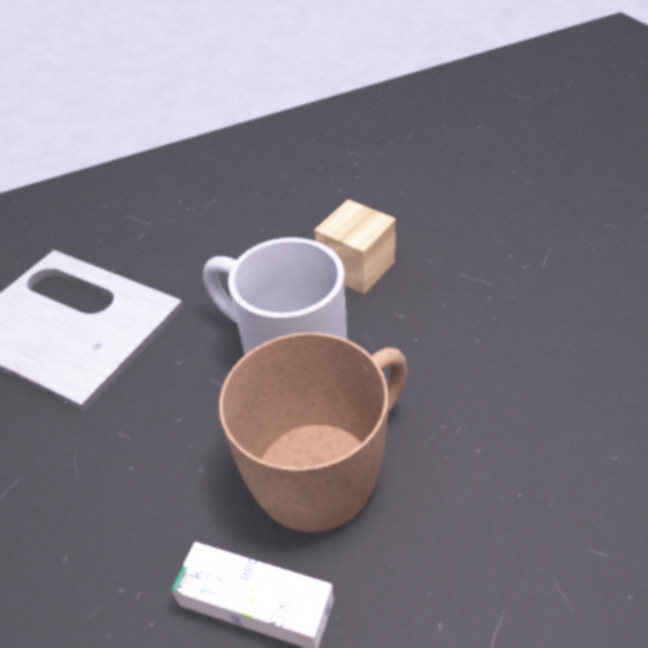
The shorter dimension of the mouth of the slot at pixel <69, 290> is 27mm.
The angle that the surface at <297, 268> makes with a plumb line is 0 degrees.
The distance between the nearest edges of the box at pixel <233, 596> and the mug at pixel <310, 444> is 26mm.
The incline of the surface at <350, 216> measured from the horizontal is 0 degrees.
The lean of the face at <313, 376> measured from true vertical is 4 degrees.
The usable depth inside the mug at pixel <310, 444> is 78mm.
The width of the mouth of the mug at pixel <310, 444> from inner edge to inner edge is 83mm.
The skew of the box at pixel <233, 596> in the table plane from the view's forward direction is 67 degrees.
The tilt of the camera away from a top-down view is 43 degrees.
